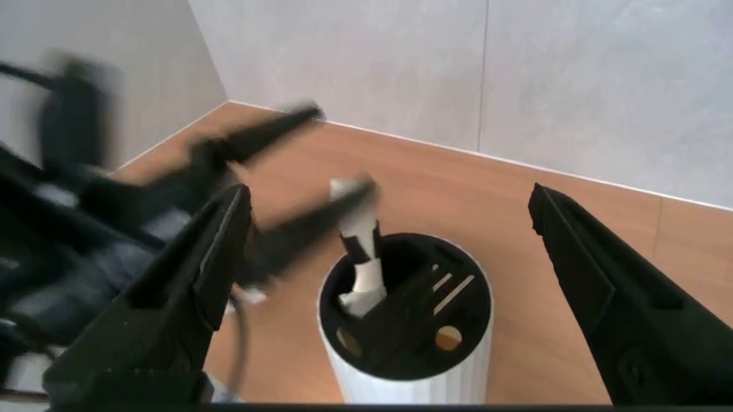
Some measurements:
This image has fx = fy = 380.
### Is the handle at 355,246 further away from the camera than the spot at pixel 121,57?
no

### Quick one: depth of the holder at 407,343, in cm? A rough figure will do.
It's 30 cm away.

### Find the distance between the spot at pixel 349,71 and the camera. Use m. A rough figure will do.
Looks like 0.83 m.

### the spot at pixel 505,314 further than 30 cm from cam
yes

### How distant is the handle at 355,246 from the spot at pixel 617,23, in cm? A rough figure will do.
Around 50 cm.

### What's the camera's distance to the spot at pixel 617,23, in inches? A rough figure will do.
The depth is 20 in.

